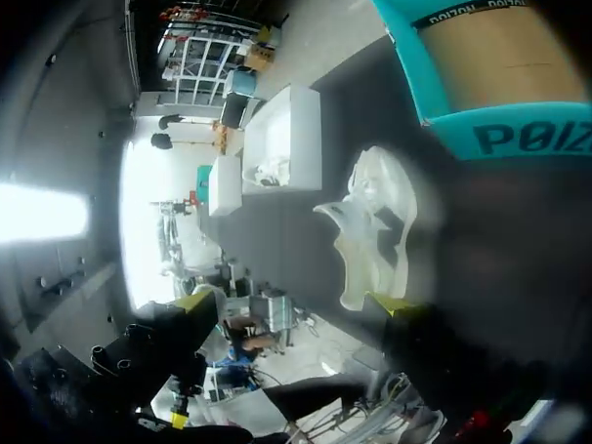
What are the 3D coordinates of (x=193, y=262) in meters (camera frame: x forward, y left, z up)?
(3.750, 2.055, -0.815)

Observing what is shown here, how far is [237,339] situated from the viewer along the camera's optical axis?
1.934m

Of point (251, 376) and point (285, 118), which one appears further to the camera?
point (251, 376)

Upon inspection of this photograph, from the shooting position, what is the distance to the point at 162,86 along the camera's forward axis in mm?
3306

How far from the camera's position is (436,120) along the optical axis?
0.138 metres

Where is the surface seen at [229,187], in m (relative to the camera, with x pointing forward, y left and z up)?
(1.111, 0.378, 0.192)

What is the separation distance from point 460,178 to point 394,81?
0.232 meters

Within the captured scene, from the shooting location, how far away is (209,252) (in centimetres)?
391.5

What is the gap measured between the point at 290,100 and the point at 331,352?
197.8 centimetres

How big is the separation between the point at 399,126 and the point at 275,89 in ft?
8.668

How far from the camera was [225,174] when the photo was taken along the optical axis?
1.102 metres

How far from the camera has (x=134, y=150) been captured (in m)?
3.248

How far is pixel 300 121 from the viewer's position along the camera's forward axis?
48.1 cm

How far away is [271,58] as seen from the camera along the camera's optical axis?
239.1cm

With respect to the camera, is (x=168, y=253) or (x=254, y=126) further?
(x=168, y=253)

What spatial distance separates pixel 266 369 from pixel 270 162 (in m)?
3.912

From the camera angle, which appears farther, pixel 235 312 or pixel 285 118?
pixel 235 312
